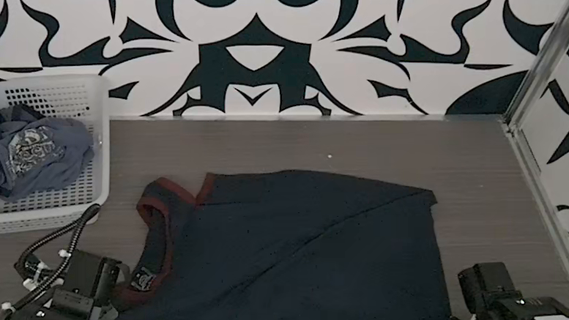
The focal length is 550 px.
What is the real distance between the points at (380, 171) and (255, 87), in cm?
32.5
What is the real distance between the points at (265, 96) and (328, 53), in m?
0.170
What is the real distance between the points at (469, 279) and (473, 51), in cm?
59.4
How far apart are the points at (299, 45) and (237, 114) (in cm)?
21.7
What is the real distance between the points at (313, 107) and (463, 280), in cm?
60.3
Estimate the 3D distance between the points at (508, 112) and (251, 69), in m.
0.604
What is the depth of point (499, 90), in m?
1.220
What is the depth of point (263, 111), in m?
1.269
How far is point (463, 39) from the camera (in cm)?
113.4
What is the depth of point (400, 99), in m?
1.250
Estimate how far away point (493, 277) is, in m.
0.721
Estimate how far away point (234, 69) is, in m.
1.180
